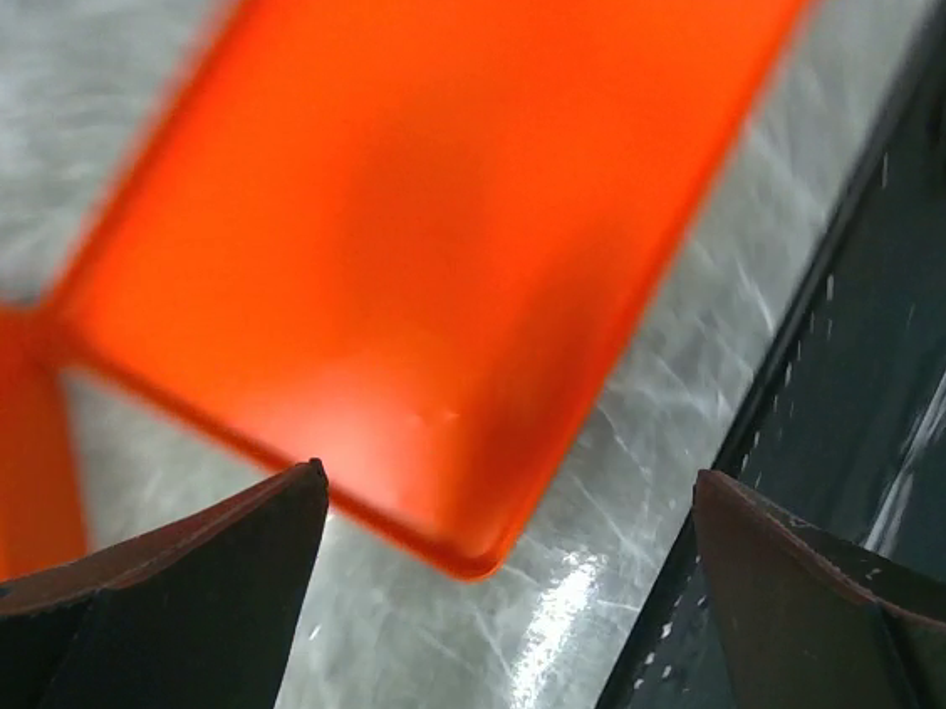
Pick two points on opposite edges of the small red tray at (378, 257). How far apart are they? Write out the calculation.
True size ≈ 20.4 cm
Edges: (212, 50), (646, 297)
Apparent size = √((646 − 212)² + (297 − 50)²) = 499 px
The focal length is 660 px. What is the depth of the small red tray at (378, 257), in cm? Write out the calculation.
Depth = focal length × true size / apparent size = 660 × 20.4 / 499 = 27.0 cm
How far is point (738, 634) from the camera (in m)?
0.115
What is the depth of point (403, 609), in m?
0.264
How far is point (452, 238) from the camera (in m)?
0.269
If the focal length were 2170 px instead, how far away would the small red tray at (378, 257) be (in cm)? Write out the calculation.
Depth = focal length × true size / apparent size = 2170 × 20.4 / 499 = 88.7 cm
